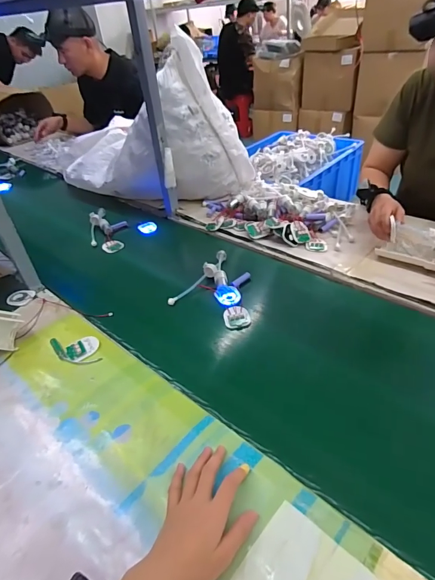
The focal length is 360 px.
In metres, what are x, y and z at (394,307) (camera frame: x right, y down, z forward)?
(0.349, 0.034, 0.716)

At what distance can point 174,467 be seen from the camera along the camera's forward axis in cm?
48.4

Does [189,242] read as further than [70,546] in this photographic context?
Yes

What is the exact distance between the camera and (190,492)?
1.393ft

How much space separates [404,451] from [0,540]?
21.04 inches

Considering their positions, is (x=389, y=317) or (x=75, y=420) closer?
(x=75, y=420)

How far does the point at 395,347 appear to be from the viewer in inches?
28.08

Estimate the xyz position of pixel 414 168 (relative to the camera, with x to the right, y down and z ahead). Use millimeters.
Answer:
(509, -312, 937)

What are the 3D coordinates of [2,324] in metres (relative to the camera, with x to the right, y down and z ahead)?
(-0.396, 0.063, 0.670)

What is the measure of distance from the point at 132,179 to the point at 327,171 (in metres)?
0.730

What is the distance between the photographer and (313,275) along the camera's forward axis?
801mm

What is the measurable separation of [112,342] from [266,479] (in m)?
0.369

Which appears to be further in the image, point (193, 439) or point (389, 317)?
point (389, 317)

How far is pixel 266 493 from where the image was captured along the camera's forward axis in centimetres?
44.3

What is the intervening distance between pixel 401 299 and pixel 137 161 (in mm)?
825

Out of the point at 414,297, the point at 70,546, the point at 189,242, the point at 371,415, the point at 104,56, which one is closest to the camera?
the point at 70,546

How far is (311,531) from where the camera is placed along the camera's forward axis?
40.1 centimetres

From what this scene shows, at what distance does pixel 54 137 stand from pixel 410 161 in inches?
67.37

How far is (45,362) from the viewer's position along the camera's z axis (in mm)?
661

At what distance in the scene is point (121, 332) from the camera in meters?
0.727

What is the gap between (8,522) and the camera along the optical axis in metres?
0.455

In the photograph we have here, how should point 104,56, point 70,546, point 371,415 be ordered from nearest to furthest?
point 70,546 < point 371,415 < point 104,56

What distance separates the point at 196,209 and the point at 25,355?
2.088ft
